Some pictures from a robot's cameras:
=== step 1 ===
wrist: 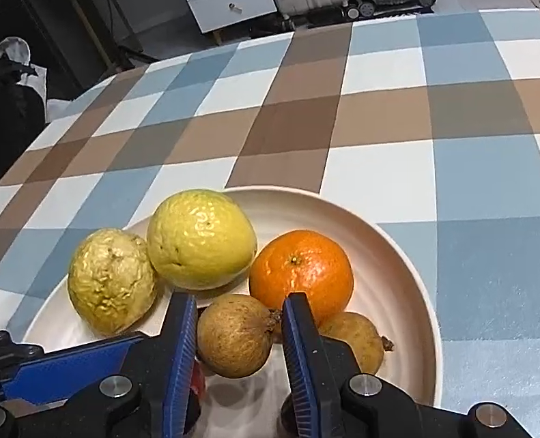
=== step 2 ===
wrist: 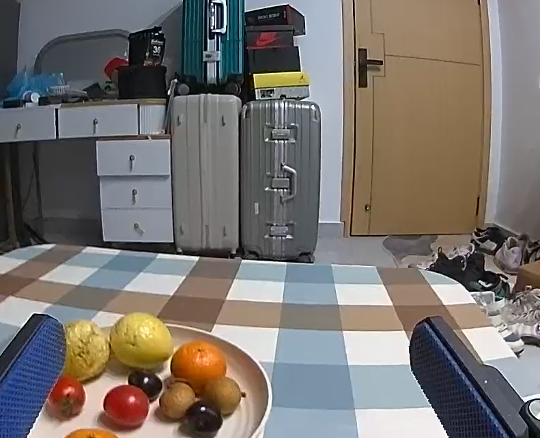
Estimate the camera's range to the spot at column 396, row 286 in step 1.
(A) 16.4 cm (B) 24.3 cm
(A) 16.4 cm
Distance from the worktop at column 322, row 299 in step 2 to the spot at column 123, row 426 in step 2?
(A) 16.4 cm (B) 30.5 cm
(B) 30.5 cm
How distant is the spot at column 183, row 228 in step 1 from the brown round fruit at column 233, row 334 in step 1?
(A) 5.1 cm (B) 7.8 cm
(B) 7.8 cm
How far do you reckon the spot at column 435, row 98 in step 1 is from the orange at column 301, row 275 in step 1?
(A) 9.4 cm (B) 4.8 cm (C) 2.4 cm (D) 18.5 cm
(D) 18.5 cm
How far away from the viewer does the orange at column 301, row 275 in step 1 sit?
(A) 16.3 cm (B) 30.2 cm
(A) 16.3 cm
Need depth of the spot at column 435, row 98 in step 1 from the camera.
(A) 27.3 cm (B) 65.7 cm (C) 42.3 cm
(A) 27.3 cm
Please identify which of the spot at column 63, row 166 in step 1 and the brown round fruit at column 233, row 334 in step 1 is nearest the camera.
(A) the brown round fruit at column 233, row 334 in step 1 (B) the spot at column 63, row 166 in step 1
(A) the brown round fruit at column 233, row 334 in step 1
